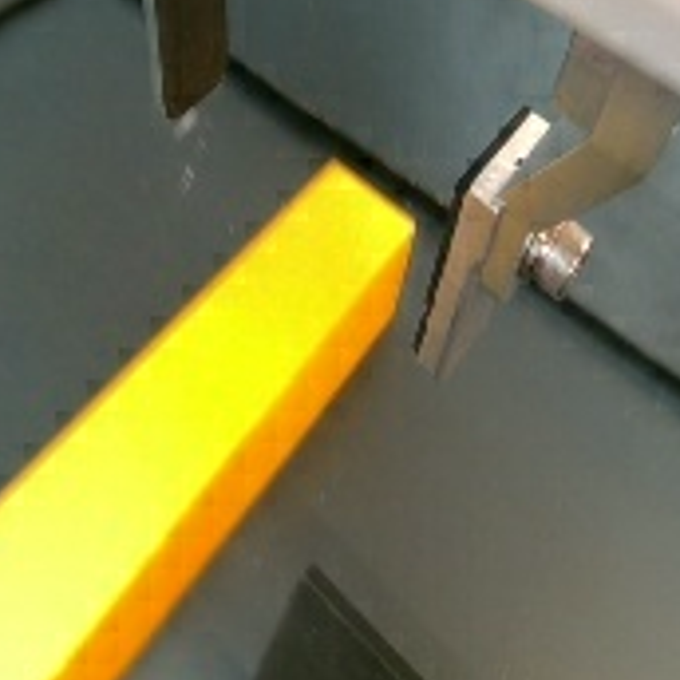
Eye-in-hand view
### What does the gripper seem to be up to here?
Probably reaching to grasp a bar

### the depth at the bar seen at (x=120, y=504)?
about 6 in

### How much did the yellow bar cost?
Can't tell from the photo

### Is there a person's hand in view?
No

